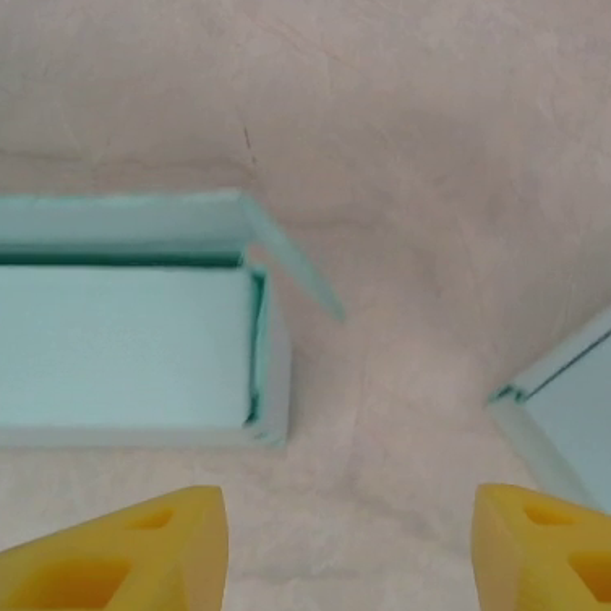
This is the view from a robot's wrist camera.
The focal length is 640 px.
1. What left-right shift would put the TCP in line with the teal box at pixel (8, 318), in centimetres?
8 left
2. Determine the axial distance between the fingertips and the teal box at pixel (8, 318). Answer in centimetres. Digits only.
6
